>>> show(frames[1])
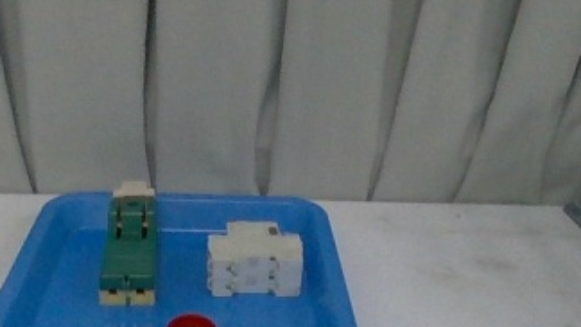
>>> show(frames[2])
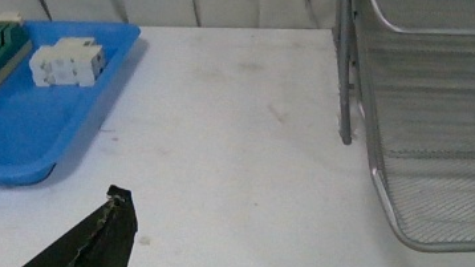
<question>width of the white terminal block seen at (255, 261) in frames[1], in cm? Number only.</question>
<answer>7.6</answer>
